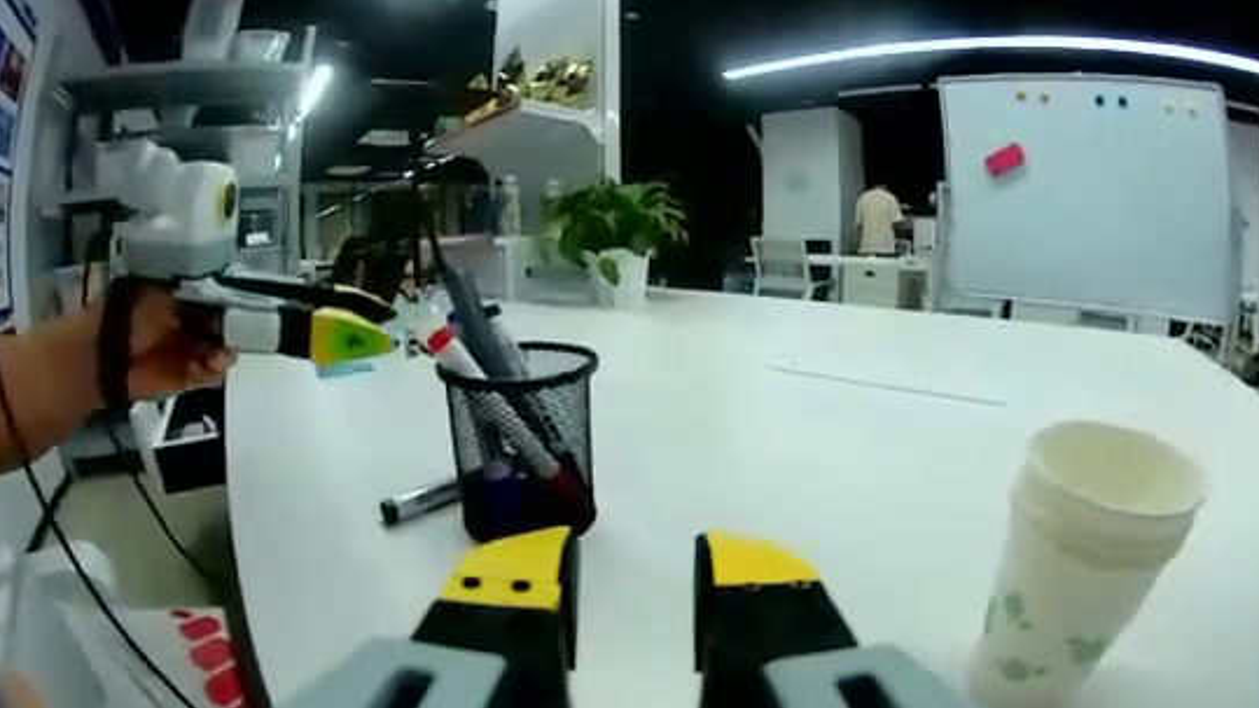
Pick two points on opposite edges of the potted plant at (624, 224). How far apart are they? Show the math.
True size ≈ 27.4 cm
Endpoints: (580, 264), (667, 188)
Apparent size = √((667 − 580)² + (264 − 188)²) = 116 px
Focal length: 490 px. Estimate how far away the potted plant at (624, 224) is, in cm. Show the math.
Distance from the camera = focal length × true size / apparent size = 490 × 27.4 / 116 = 115.7 cm
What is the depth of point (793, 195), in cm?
598.9
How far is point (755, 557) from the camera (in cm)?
9.3
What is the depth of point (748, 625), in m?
0.07
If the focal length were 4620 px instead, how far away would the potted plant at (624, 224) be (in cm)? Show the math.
Distance from the camera = focal length × true size / apparent size = 4620 × 27.4 / 116 = 1091.3 cm
